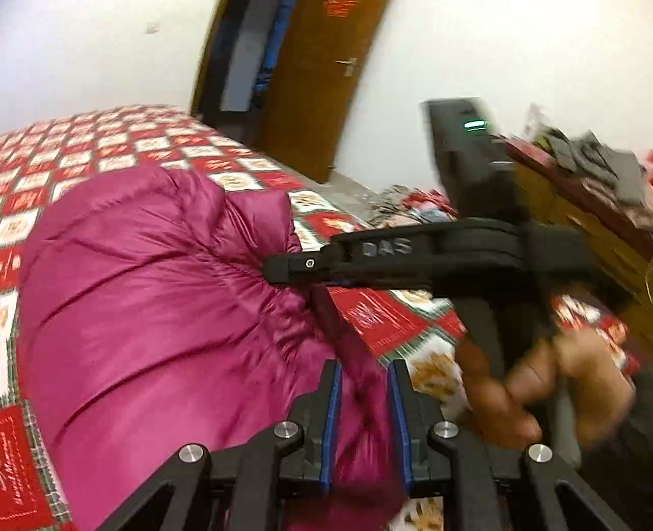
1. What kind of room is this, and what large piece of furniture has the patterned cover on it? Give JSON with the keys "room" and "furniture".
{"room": "bedroom", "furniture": "bed"}
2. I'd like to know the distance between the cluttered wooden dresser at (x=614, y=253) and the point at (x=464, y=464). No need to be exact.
The segment joining the cluttered wooden dresser at (x=614, y=253) and the point at (x=464, y=464) has a length of 4 ft.
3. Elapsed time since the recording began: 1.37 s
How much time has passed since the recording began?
1.37 s have passed since the recording began.
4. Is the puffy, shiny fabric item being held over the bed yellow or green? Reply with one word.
Purple
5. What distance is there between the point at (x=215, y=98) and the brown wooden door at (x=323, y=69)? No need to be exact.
Between the point at (x=215, y=98) and the brown wooden door at (x=323, y=69), the distance is 7 ft.
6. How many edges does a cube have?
A cube has twelve edges.
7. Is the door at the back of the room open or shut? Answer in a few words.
It is open.
